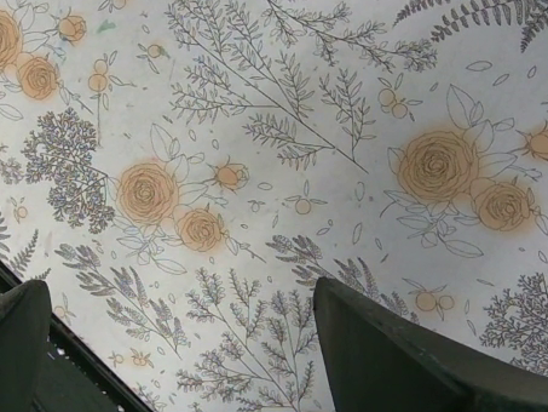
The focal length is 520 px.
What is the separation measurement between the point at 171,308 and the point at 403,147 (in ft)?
0.562

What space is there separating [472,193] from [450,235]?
0.026 meters

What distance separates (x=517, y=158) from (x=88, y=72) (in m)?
0.256

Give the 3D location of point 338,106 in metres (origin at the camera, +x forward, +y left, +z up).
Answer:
(0.316, -0.035, 0.058)

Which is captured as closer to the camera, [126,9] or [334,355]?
[334,355]

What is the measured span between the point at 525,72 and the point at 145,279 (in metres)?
0.248

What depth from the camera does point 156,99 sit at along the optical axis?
323mm

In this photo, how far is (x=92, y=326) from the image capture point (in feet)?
1.107

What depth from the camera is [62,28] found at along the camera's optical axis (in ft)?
1.060

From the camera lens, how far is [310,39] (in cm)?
31.4

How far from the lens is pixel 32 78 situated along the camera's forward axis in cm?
32.7

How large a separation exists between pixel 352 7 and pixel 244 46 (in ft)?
0.209

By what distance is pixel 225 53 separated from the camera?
12.50 inches

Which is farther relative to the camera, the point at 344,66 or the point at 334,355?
the point at 344,66

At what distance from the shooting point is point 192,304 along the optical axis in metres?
0.331

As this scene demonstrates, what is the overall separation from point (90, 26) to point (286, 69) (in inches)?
5.03

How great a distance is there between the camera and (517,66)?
1.008 ft

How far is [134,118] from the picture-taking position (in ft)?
1.065

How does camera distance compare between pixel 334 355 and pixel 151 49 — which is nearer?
pixel 334 355

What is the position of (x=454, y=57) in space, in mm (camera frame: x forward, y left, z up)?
(309, -96, 81)

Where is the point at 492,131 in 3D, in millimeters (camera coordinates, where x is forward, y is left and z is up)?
(311, -117, 40)
